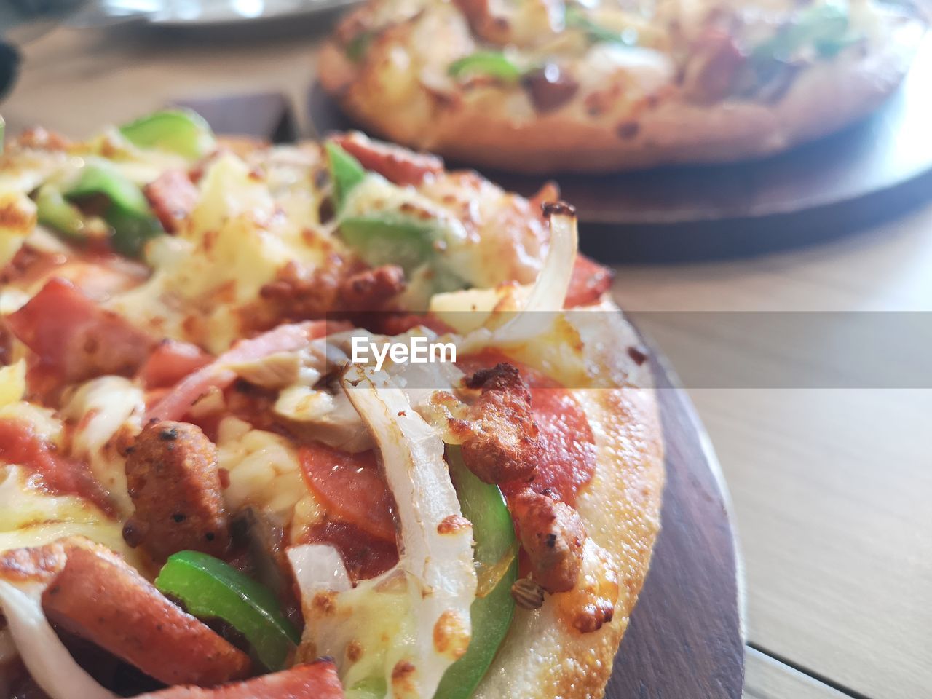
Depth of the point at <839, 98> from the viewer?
The camera is 398 mm from the point at <839, 98>.

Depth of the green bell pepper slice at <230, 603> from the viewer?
The camera is 206 mm from the green bell pepper slice at <230, 603>.

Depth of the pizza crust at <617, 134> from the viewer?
The camera is 388 mm from the pizza crust at <617, 134>.

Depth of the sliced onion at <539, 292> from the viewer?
The camera is 249 mm from the sliced onion at <539, 292>.

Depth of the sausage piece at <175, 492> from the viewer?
The camera is 212 mm from the sausage piece at <175, 492>.

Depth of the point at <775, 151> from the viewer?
The camera is 395 mm from the point at <775, 151>.

